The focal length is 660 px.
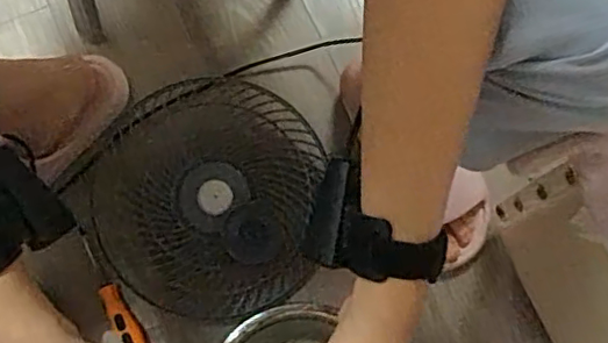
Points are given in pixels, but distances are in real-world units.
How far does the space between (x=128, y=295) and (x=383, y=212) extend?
0.430m

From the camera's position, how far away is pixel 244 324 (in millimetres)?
650

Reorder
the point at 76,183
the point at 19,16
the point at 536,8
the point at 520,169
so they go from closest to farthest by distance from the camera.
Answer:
the point at 536,8 → the point at 520,169 → the point at 76,183 → the point at 19,16

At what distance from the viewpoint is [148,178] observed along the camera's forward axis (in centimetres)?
72.6

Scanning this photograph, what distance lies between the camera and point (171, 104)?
738 mm

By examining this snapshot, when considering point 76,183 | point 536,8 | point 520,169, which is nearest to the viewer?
point 536,8

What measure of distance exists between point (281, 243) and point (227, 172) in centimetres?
10.1

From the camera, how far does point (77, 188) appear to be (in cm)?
70.3

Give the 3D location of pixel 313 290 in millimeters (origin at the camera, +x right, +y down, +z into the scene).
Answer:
(10, 130, 724)

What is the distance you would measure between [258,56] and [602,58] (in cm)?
52.1

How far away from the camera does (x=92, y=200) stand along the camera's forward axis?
27.83 inches

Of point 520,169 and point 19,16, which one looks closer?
point 520,169

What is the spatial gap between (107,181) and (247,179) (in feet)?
0.503

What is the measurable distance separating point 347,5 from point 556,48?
534 millimetres

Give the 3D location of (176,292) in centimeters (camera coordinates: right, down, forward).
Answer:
(-13.9, 13.1, 71.3)

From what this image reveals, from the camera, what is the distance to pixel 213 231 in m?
0.733

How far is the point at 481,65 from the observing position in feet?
1.078

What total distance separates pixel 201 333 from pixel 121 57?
350 millimetres

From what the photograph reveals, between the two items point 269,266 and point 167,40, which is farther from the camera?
point 167,40

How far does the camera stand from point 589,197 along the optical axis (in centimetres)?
48.4

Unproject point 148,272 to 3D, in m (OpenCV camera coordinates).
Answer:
(-0.169, 0.110, 0.710)

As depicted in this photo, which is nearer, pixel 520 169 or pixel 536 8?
pixel 536 8

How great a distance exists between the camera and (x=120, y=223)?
0.712 meters
